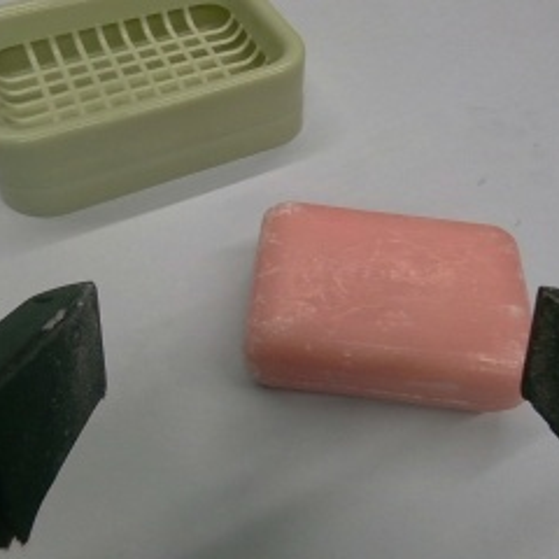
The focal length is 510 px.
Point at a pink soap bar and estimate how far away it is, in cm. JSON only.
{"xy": [387, 320], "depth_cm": 12.9}
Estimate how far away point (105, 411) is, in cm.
14.5
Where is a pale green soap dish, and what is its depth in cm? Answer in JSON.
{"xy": [168, 66], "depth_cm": 20.5}
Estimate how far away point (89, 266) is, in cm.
17.2
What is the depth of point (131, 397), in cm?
14.7
